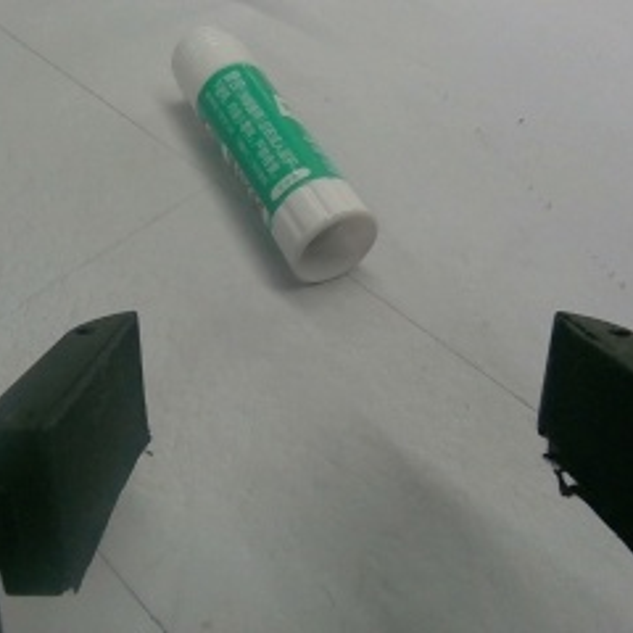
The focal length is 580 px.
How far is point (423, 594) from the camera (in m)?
0.119
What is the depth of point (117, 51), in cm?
22.2
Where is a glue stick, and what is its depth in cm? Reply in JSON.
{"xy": [272, 156], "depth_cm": 15.5}
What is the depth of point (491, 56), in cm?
23.8
